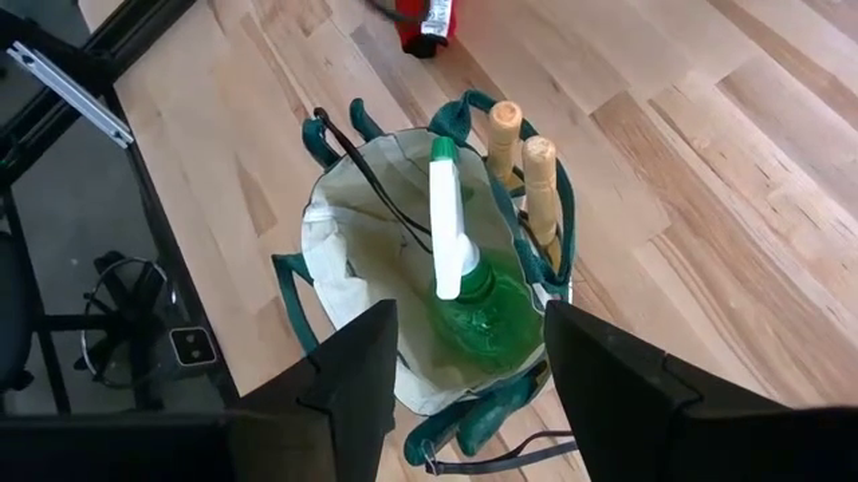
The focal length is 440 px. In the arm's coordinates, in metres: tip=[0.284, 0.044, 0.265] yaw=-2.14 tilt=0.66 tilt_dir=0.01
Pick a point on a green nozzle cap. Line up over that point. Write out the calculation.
Green nozzle cap: at (445, 151)
Where the gripper would land: (581, 319)
Gap right in the image ≈ -0.052 m
Gap up in the image ≈ 0.091 m
Image right, in the arm's axes = (cos(yaw), sin(yaw)) = (cos(-2.14), sin(-2.14)) = (-0.539, -0.842)
Image up, in the arm's axes = (-sin(yaw), cos(yaw)) = (0.842, -0.539)
Move = gap right * image right + gap up * image up = -0.052 * (-0.539, -0.842) + 0.091 * (0.842, -0.539) = (0.105, -0.005) m
New position = tip + move = (0.284, 0.044) + (0.105, -0.005) = (0.389, 0.039) m
Length of the move = sqrt(0.105^2 + (-0.005)^2) = 0.105 m
Lined up to begin with (within 0.02 m)? 0.105 >= 0.02, so no
